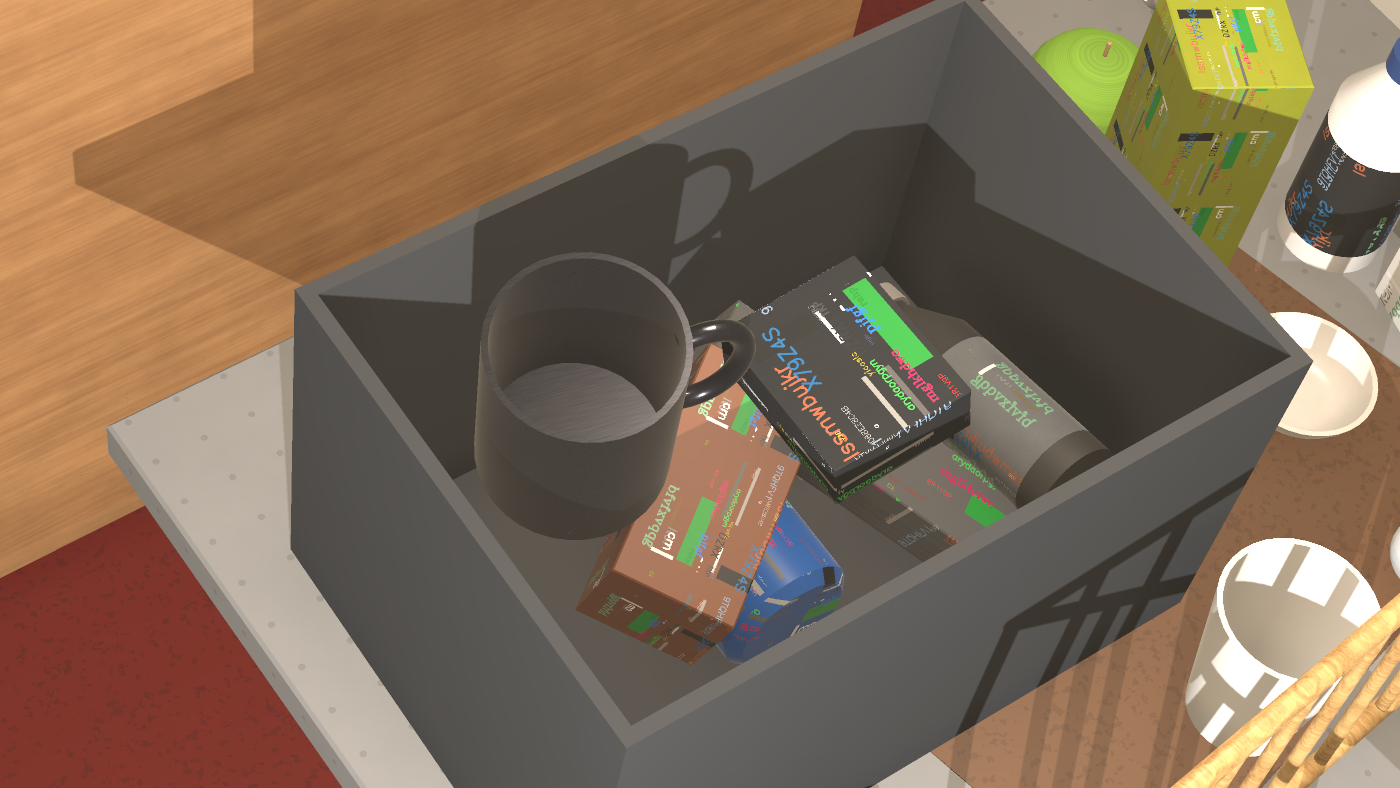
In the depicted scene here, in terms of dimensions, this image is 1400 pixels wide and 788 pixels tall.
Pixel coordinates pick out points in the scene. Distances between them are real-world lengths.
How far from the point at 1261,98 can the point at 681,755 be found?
498mm

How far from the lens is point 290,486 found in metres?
1.385

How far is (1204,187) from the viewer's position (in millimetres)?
1447

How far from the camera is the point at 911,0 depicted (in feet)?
8.142

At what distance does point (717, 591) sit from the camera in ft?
4.068

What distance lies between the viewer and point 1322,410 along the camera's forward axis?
1.494 meters

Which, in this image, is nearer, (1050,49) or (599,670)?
(599,670)

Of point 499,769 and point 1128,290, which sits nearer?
point 499,769

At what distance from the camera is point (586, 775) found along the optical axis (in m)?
1.133

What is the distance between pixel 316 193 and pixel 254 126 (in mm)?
114

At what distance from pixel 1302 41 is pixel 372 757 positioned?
2.442 ft

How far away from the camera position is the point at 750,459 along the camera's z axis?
1.266 metres

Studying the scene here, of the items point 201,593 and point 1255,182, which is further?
point 201,593

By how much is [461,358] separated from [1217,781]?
41.7 centimetres

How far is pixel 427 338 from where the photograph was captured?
1.270m

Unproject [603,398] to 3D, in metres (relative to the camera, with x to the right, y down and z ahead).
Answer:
(-0.045, 0.002, 1.259)

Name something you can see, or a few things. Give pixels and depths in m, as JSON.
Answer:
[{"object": "box", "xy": [850, 380], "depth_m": 1.233}, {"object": "cup", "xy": [1276, 625], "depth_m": 1.372}]

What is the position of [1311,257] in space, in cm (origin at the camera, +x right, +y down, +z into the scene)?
(35.0, -7.8, 155.3)
